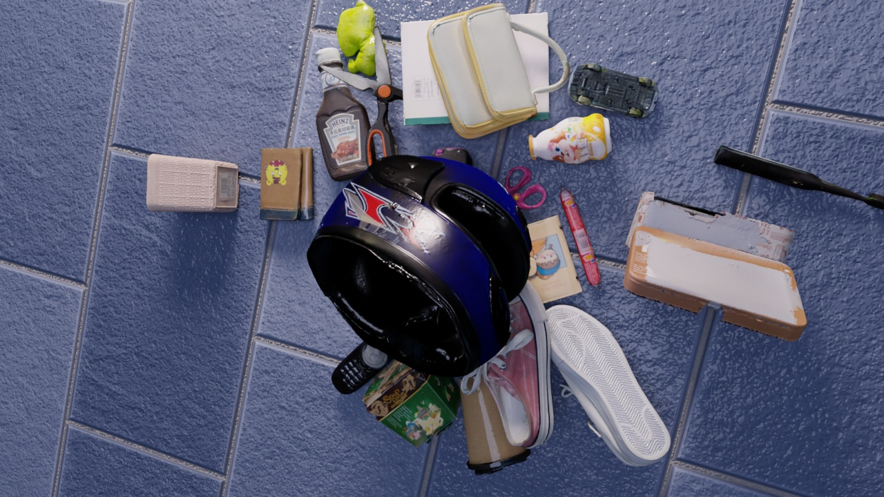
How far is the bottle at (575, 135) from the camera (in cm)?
86.6
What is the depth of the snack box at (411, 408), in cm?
92.5
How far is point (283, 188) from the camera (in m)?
0.978
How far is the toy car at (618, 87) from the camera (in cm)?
86.3
